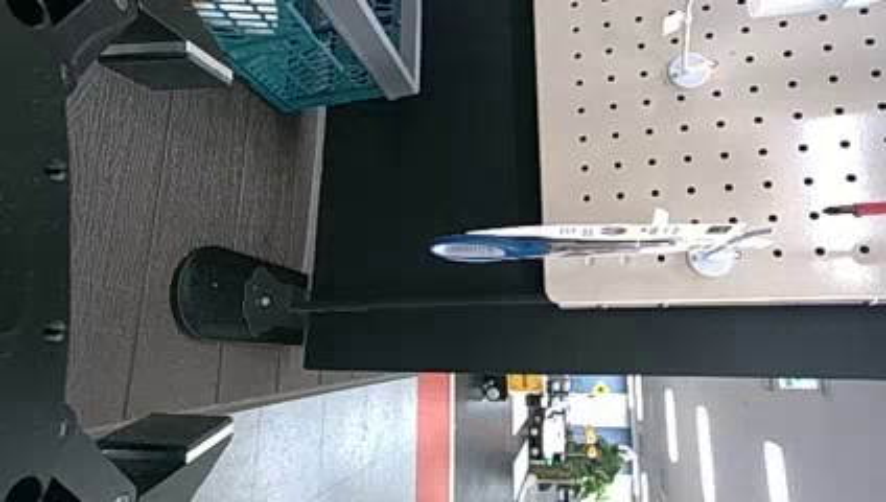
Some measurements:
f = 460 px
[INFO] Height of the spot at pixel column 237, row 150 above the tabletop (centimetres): 0.0
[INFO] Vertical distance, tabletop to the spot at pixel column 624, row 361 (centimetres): 34.3
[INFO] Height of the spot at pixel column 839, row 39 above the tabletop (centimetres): 53.0
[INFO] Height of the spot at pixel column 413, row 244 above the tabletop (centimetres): 14.0
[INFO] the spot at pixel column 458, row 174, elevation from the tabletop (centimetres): 19.0
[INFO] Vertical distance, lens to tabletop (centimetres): 32.5
